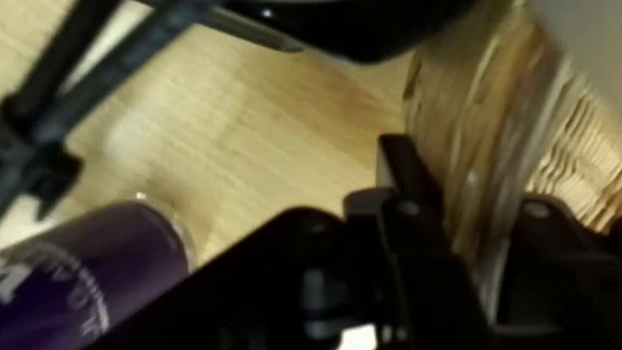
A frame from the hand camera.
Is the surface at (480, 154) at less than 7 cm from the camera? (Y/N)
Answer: N
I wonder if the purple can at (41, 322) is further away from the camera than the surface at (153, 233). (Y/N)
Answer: N
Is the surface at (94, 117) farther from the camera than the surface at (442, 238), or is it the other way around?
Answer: Ranking the surface at (94, 117) and the surface at (442, 238) by depth, the farther comes out as the surface at (94, 117).
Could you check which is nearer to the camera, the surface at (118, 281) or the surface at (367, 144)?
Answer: Comparing the surface at (118, 281) with the surface at (367, 144), the nearer to the camera is the surface at (118, 281).
